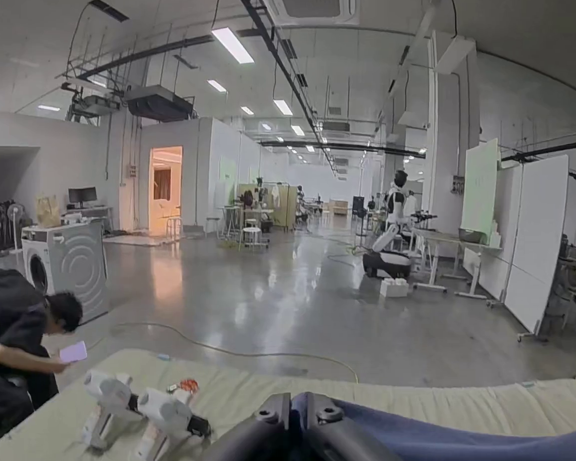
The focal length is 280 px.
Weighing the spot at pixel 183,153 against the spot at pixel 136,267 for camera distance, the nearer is the spot at pixel 136,267.
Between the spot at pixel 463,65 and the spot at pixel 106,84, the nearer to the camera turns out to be the spot at pixel 463,65.
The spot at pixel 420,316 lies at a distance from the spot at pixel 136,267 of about 385 centimetres.
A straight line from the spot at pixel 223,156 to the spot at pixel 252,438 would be 735 centimetres long.
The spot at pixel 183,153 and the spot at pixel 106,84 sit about 277 centimetres from each other.
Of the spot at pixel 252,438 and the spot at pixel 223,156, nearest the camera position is the spot at pixel 252,438.
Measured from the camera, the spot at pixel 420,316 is 258 centimetres away.
